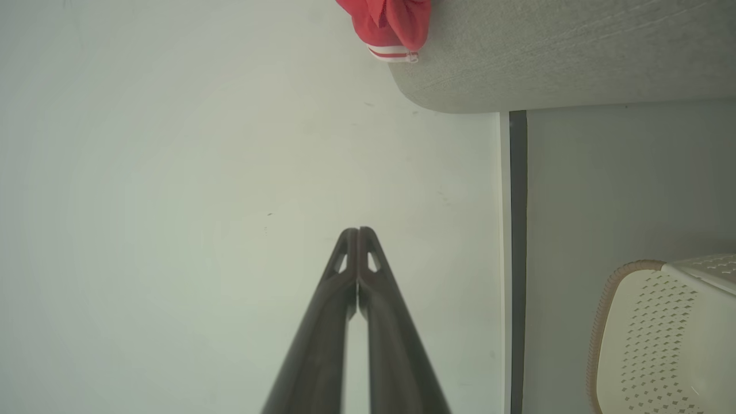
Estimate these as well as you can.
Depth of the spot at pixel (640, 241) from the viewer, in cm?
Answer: About 39.0 centimetres.
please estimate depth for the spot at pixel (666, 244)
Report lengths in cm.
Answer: 35.7 centimetres or so.
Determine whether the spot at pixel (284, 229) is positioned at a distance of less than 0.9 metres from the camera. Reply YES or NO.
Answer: YES
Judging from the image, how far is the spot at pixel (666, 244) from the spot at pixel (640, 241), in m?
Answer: I get 0.034 metres.
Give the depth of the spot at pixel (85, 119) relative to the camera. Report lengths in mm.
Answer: 407 millimetres.
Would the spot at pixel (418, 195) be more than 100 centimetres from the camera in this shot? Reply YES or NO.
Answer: NO
